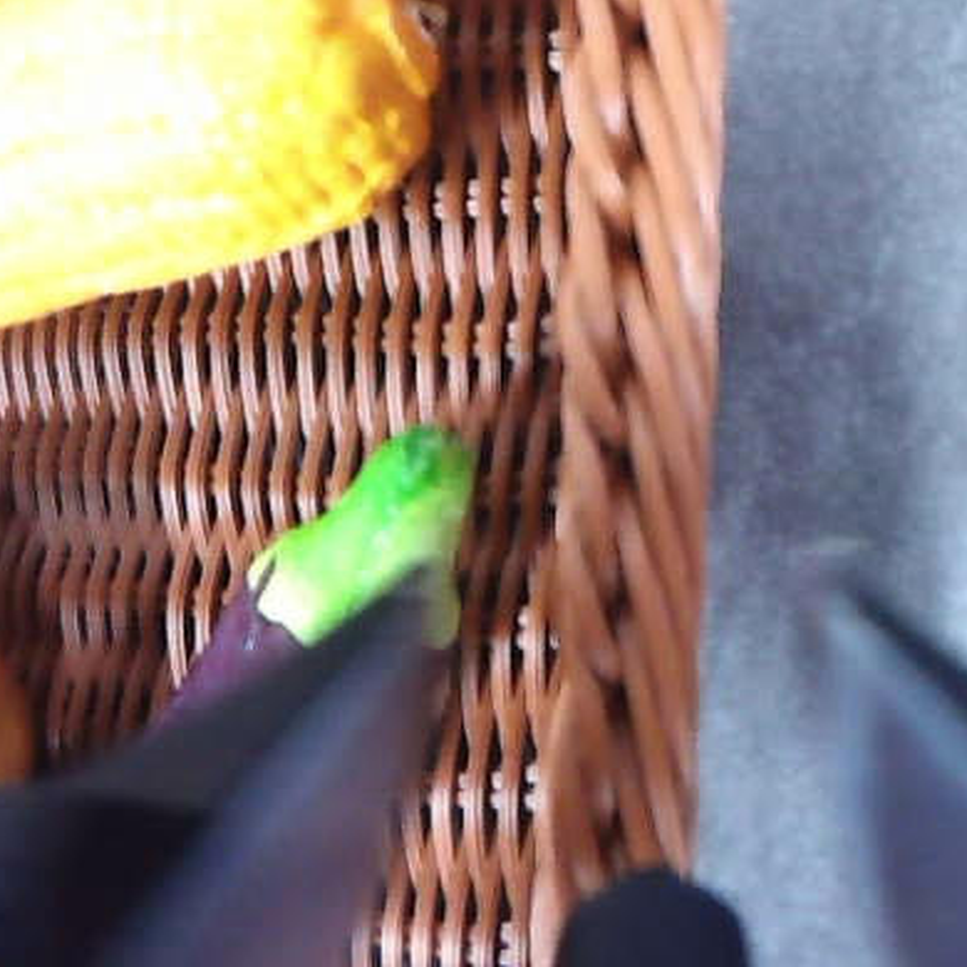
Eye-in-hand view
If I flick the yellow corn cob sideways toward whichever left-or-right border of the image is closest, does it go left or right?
left

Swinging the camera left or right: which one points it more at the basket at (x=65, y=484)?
left

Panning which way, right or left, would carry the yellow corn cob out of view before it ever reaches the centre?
right

